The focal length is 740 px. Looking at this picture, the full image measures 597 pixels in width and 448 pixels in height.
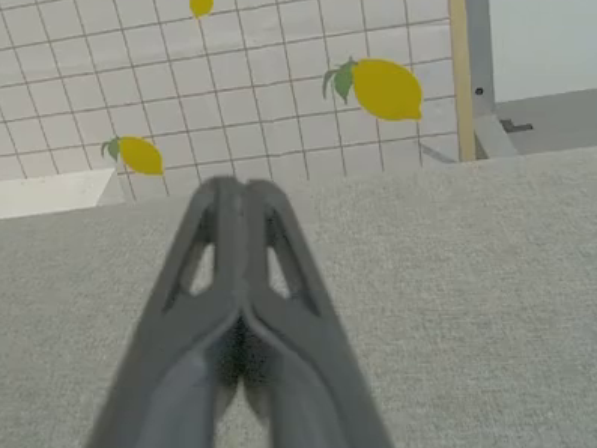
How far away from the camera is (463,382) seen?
277mm

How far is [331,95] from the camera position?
2.986 feet

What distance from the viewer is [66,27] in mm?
874

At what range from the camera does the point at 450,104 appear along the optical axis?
2.983 feet

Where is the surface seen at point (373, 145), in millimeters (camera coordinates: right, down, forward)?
(94, -101, 945)

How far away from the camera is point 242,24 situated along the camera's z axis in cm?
86.6

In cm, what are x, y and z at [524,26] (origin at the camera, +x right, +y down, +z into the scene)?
(31.3, -27.6, 104.2)

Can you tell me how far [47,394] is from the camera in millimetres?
303

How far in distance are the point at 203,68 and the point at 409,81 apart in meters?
0.251

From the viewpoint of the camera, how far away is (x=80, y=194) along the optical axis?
0.929m

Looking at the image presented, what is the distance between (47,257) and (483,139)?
2.369ft

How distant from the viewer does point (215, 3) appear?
0.852 meters

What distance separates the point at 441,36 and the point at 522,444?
68.0 cm

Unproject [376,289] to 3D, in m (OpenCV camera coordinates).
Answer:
(0.033, 0.027, 0.330)

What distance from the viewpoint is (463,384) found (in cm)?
27.7
